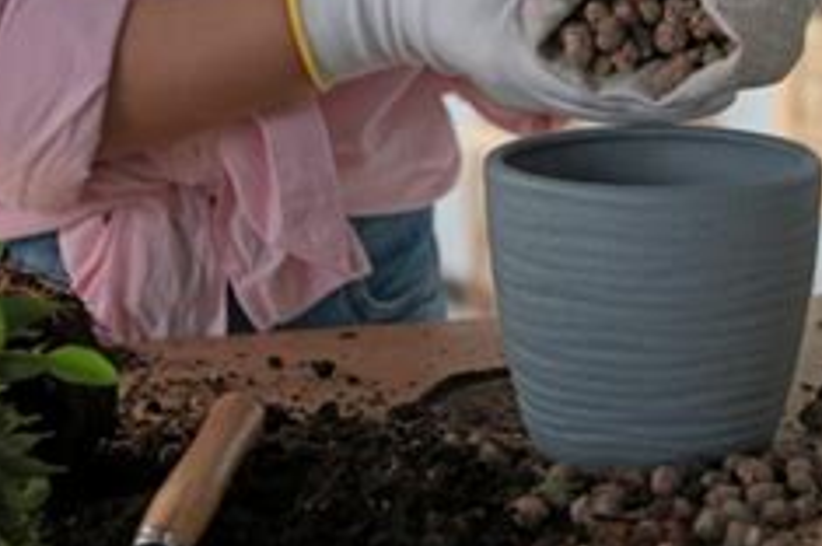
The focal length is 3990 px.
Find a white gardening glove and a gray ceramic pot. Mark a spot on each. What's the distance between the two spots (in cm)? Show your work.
White gardening glove: pixel (501, 15), depth ≈ 179.9 cm
Gray ceramic pot: pixel (652, 288), depth ≈ 159.5 cm
Gap across the image ≈ 13.8 cm
Depth gap = 179.9 - 159.5 = 20.4 cm
Distance = √(gap across the image² + depth gap²) = √(13.8² + 20.4²) = 24.6 cm
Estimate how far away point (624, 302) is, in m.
1.601
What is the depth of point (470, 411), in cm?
171.9
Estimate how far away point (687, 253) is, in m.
1.590
